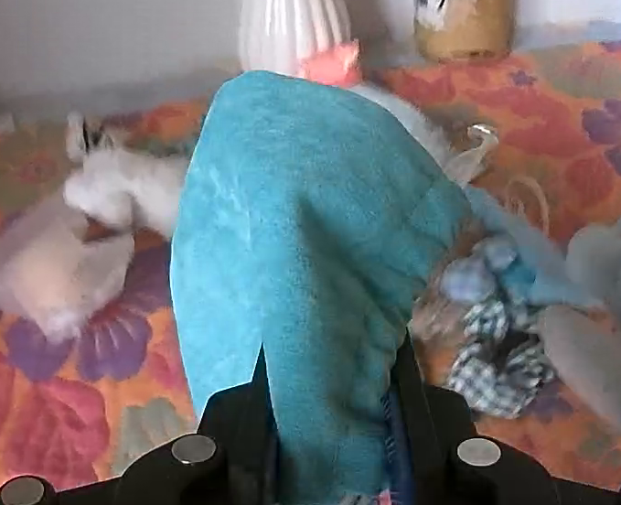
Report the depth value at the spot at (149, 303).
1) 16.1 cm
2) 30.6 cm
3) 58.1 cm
2
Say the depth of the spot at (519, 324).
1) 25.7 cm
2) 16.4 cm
1
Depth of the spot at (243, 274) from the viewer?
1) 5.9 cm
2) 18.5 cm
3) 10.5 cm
3
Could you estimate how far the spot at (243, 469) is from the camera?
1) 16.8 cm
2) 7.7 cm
2
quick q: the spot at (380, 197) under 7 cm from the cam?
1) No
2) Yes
1
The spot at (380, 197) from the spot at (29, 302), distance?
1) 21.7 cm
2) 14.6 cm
1
